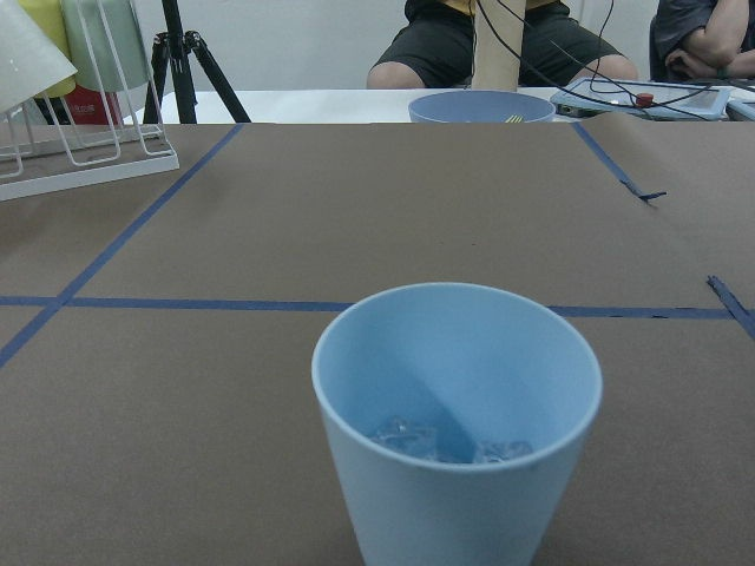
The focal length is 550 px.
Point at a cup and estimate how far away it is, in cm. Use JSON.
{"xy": [476, 368], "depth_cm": 19.1}
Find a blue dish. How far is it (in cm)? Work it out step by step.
Location: (488, 106)
Opposite edges: (408, 106), (553, 106)
Apparent span = 553 − 408 = 145 px
Physical span ≈ 19.9 cm
Distance = focal length × physical span / apparent span = 550 × 19.9 / 145 = 75.5 cm
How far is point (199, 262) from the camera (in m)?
0.379
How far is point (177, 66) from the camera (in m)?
0.781
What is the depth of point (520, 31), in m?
1.138
